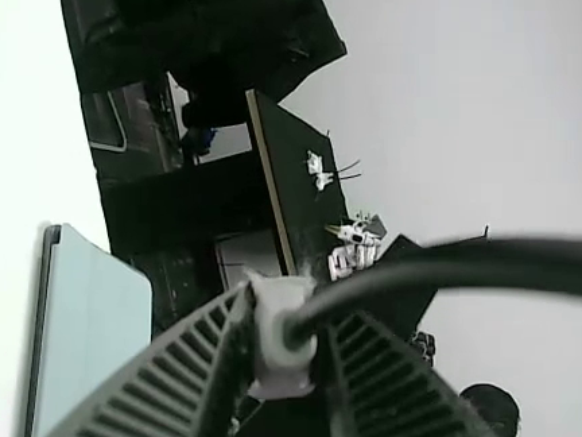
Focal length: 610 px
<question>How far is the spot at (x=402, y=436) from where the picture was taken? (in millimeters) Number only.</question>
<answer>88</answer>
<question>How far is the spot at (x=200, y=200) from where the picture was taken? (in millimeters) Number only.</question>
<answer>1900</answer>
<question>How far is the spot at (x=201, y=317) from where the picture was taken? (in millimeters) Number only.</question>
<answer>112</answer>
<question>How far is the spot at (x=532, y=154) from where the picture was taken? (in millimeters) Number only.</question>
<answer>2387</answer>
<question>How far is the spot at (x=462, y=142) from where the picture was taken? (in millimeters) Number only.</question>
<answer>2453</answer>
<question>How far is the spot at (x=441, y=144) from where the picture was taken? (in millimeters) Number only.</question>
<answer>2474</answer>
